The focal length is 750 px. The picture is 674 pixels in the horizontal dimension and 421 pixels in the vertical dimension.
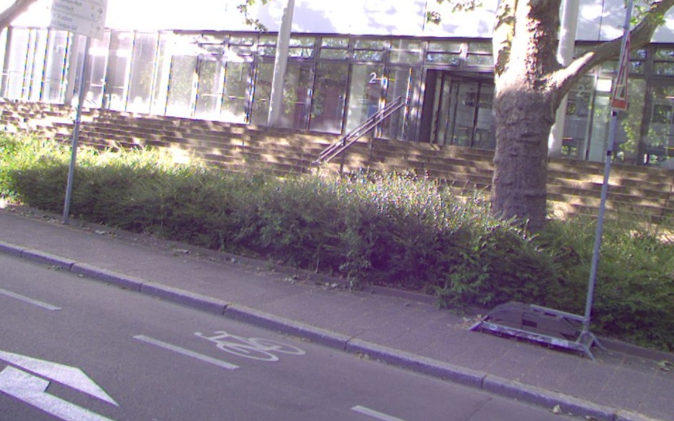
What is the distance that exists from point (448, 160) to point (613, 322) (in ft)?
31.2

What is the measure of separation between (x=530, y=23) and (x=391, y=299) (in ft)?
11.4

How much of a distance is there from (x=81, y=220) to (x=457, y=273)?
5.98 m

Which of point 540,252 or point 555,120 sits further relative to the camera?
point 555,120

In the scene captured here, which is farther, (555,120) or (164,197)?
(164,197)

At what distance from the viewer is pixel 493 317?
7.60m

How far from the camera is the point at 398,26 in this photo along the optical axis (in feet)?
74.6

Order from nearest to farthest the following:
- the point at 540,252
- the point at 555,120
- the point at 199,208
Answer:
the point at 540,252 → the point at 555,120 → the point at 199,208

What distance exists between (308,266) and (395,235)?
4.10 feet

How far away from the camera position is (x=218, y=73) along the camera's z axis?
102ft

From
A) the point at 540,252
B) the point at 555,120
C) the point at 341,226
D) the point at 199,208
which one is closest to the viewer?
the point at 540,252

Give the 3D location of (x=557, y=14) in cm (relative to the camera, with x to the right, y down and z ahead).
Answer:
(256, -220, 875)

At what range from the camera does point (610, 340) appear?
7730 mm

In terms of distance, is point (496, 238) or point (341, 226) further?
point (341, 226)

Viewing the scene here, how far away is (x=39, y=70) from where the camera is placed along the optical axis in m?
31.8

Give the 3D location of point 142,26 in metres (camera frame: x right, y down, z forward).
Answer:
(-7.38, -6.72, 27.65)

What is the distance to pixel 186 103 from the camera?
28.0 m

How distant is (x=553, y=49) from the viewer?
8783mm

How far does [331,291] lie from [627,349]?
315 centimetres

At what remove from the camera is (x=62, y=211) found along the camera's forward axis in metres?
11.5

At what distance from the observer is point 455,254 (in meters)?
8.50

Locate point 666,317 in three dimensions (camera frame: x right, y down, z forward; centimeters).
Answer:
(319, 99, 759)

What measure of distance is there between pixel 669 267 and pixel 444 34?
14903mm
